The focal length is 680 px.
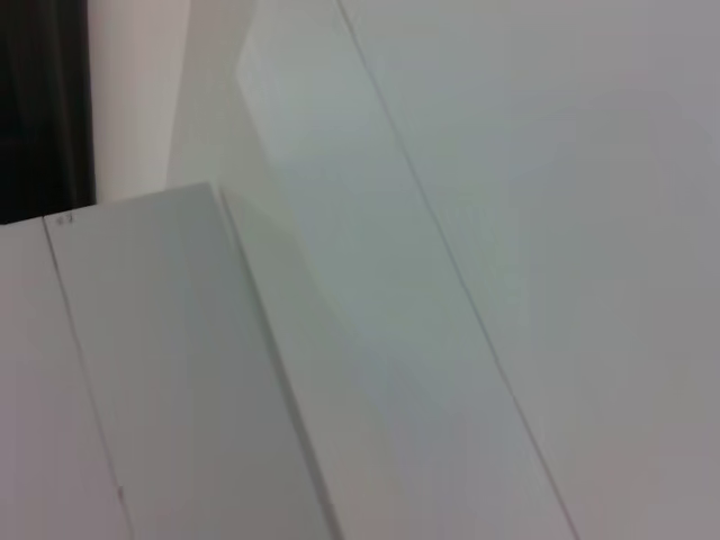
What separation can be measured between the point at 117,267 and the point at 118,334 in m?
0.154

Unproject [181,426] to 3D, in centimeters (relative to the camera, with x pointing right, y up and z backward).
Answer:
(-39.3, -32.8, -144.9)

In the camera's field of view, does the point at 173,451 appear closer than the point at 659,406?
No

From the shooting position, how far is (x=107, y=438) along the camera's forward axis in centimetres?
143.4

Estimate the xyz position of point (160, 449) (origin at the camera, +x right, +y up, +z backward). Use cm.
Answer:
(-43.4, -37.2, -143.5)

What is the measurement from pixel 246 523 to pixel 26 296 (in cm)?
68.7

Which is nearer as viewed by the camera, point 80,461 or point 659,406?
point 659,406

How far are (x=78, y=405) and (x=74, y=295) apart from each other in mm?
240

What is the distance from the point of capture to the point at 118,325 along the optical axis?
1498 millimetres

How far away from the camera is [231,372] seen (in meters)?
1.478

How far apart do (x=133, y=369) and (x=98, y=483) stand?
23.8cm

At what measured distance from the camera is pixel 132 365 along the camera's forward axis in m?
1.478

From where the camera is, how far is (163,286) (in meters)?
1.529

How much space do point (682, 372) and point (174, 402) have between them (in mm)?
1192

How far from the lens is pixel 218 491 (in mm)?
1417

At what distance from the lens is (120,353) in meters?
1.483

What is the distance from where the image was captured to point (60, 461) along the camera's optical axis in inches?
55.70

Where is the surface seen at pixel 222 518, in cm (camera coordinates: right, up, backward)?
(-29.8, -50.4, -140.5)

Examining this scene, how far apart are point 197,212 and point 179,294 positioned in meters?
0.196

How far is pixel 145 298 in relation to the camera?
59.81 inches
